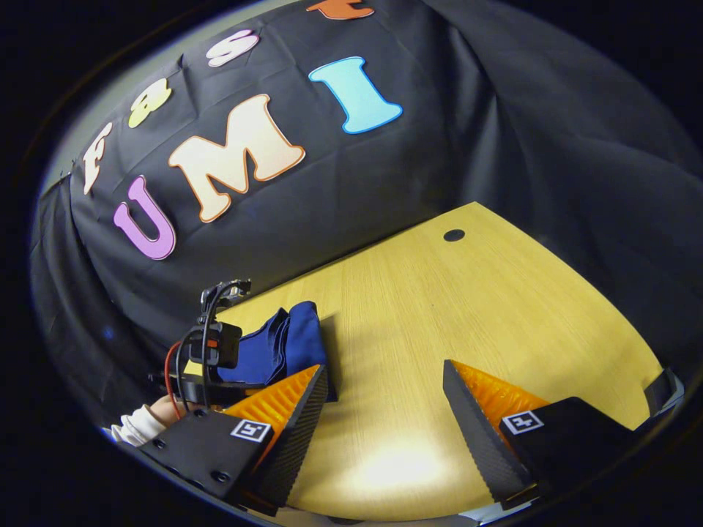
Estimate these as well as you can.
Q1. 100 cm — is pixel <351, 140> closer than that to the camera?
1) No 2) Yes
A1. 2

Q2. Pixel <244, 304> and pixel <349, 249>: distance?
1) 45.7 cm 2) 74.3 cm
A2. 1

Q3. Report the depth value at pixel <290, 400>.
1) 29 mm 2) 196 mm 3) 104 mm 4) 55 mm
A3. 3

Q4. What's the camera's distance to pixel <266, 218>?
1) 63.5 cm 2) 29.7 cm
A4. 1

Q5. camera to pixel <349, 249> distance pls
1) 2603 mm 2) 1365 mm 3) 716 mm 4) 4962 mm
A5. 3

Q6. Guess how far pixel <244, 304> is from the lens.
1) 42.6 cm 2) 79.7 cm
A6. 2

